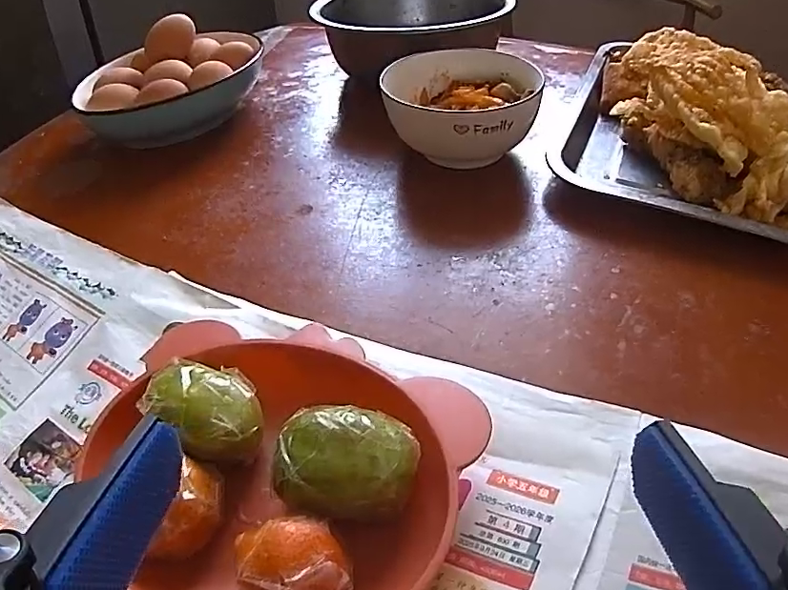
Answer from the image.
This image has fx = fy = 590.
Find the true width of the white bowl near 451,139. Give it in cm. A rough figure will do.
10 centimeters
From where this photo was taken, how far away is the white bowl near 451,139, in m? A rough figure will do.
0.37 meters
